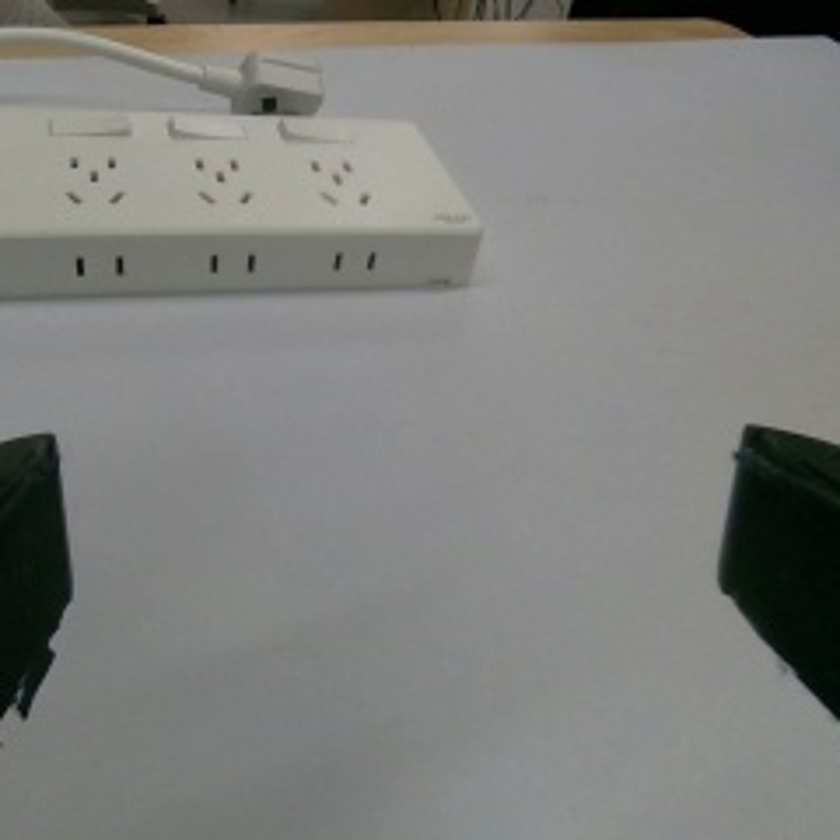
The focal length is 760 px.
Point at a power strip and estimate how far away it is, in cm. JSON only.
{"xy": [8, 201], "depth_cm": 24.5}
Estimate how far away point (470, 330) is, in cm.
27.3
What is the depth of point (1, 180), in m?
0.252
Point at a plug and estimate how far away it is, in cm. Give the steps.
Position in the image: (271, 85)
Edge pixels: (201, 84), (320, 84)
Apparent size = 320 - 201 = 119 px
Real size ≈ 5.2 cm
Depth = focal length · real size / apparent size = 760 · 5.2 / 119 = 33.2 cm
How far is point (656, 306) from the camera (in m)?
0.303
